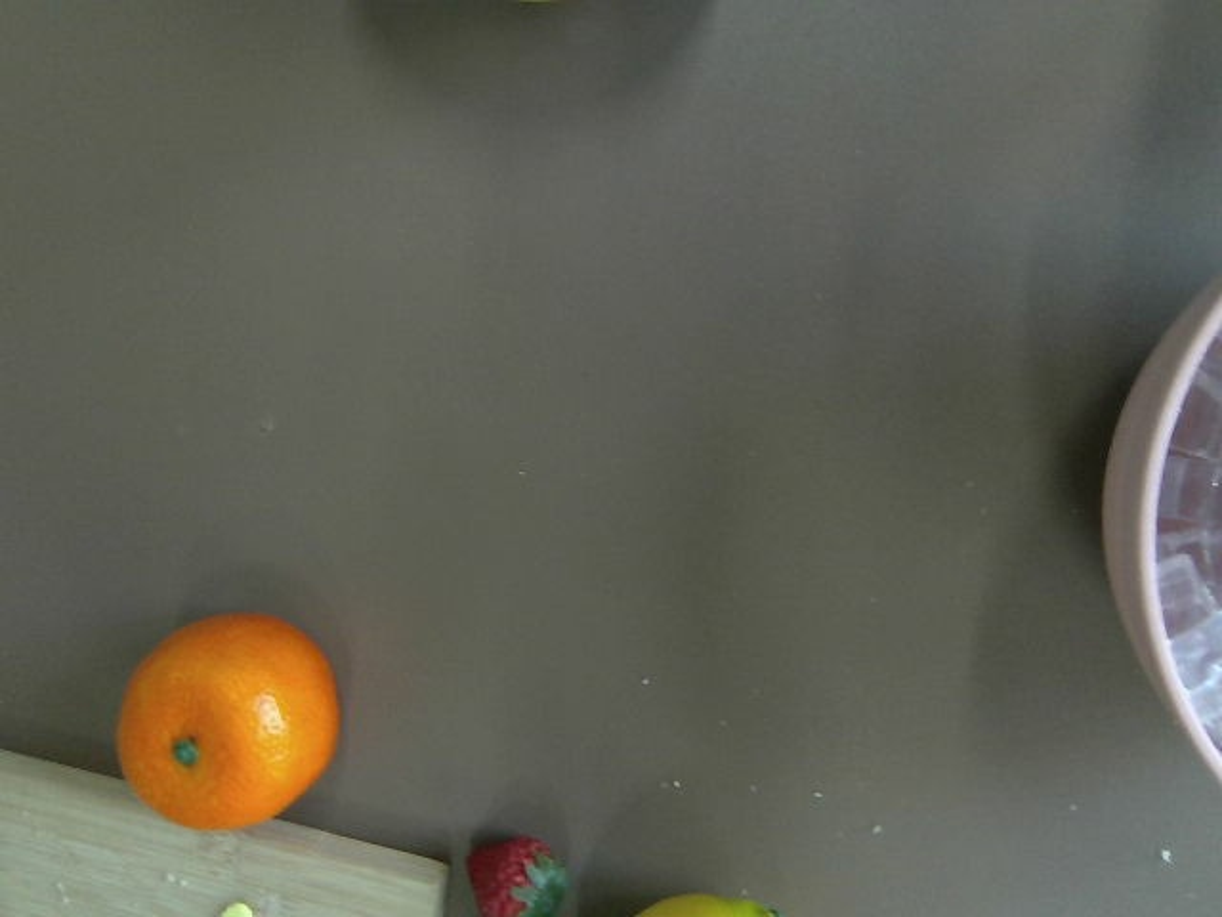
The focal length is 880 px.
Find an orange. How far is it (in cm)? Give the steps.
Position in the image: (231, 707)
Opposite edges: (119, 721), (338, 721)
Size in the image = 338 - 119 = 219 px
Actual size: about 7.7 cm
Distance from the camera = focal length * actual size / size in the image = 880 * 7.7 / 219 = 30.9 cm
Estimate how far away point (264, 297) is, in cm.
33.6
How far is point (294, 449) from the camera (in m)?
0.339
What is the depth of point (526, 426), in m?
0.328
